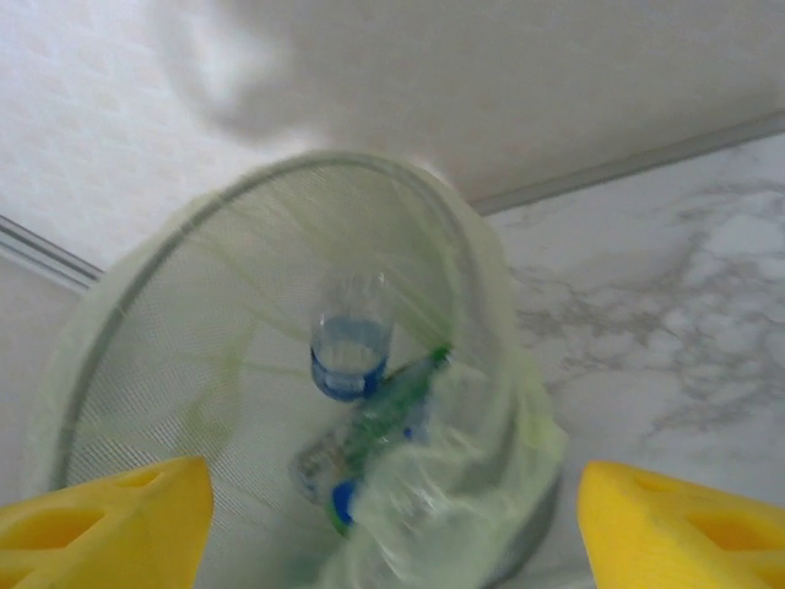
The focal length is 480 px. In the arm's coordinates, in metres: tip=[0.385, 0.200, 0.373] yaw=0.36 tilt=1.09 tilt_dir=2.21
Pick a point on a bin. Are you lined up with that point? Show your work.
Bin: pixel (147, 244)
Spot straight below the gripper: (622, 585)
Offset right in the picture ~ -0.216 m
Offset up in the picture ~ 0.186 m
Picture right, in the arm's axes = (cos(yaw), sin(yaw)) = (cos(0.36), sin(0.36)) = (0.936, 0.352)
Picture up, in the arm's axes = (-sin(yaw), cos(yaw)) = (-0.352, 0.936)
Move = offset right * picture right + offset up * picture up = -0.216 * (0.936, 0.352) + 0.186 * (-0.352, 0.936) = (-0.268, 0.098) m
Target = tip + move = (0.385, 0.200) + (-0.268, 0.098) = (0.117, 0.298) m
Distance to move = sqrt((-0.268)**2 + 0.098**2) = 0.285 m
Lined up (within 0.02 m)? 0.285 >= 0.02, so no
